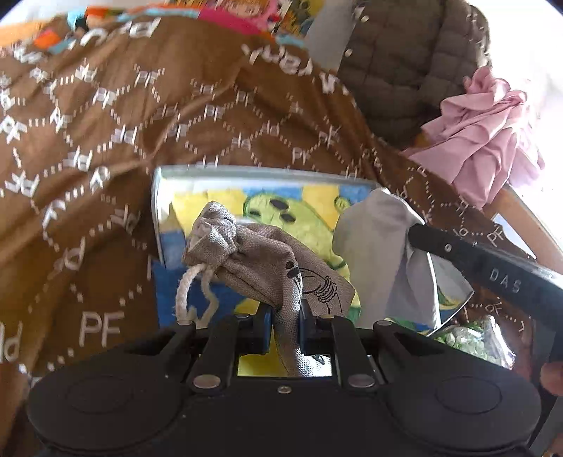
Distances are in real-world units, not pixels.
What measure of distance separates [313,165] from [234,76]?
0.214 meters

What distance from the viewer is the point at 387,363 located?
0.238 ft

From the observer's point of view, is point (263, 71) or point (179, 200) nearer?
point (179, 200)

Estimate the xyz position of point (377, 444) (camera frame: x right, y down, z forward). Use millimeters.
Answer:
(18, 40, 38)

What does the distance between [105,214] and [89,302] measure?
0.080 metres

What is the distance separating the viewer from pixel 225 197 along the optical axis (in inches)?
11.83

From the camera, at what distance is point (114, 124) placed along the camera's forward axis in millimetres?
258

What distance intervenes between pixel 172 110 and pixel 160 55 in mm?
133

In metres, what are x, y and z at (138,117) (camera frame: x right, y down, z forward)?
(-0.196, -0.168, 0.284)

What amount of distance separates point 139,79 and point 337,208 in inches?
14.14

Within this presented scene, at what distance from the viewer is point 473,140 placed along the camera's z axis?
1.370ft

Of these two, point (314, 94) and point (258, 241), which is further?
point (314, 94)

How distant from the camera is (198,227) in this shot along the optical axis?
0.433 feet

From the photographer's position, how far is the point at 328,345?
3.71 inches

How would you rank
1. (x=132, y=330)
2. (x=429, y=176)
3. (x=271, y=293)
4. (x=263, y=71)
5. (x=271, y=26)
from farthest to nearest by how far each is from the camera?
(x=271, y=26)
(x=429, y=176)
(x=263, y=71)
(x=132, y=330)
(x=271, y=293)

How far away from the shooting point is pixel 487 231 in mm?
349

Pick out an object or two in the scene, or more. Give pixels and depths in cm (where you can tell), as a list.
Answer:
- dark quilted jacket (405, 60): 55.7 cm
- metal tray (246, 173): 31.8 cm
- cloth (384, 253)
- grey drawstring pouch (260, 260): 13.6 cm

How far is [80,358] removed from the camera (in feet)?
0.386
